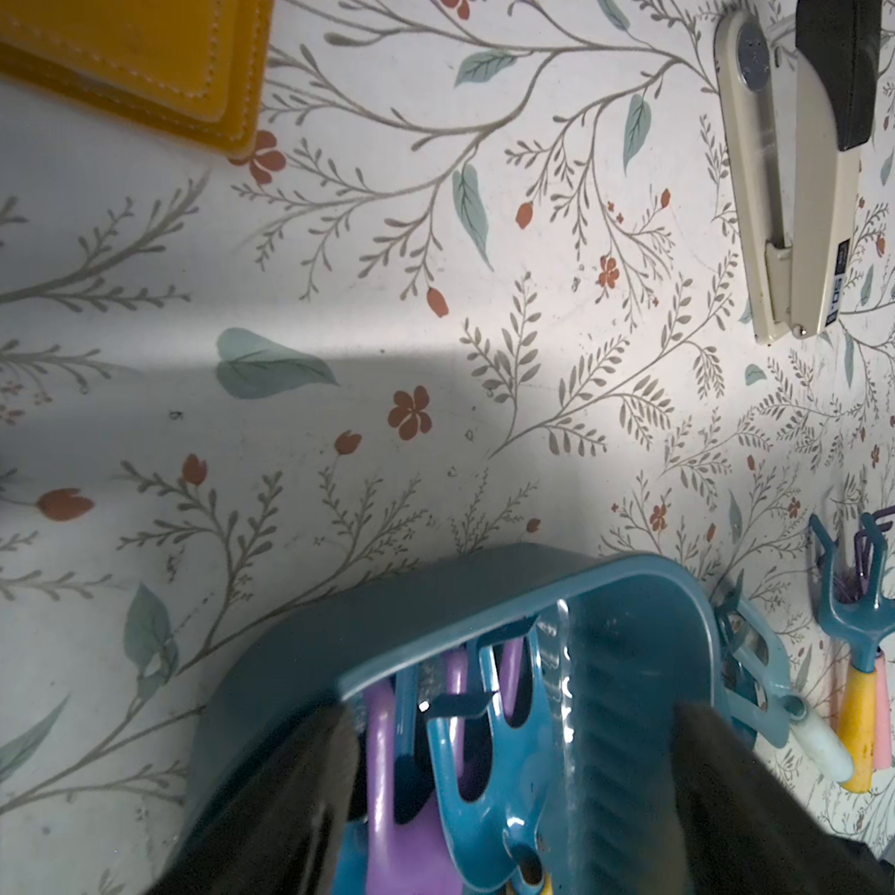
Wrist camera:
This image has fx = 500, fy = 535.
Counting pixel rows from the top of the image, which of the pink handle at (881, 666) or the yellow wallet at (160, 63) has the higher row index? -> the pink handle
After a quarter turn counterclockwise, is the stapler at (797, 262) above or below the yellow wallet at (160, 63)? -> above
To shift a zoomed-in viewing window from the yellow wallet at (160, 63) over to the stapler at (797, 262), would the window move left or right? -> right
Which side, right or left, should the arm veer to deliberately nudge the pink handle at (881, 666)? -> right
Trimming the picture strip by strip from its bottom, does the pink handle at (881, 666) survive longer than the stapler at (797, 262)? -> no
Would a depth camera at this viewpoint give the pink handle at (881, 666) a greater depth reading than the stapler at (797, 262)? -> yes
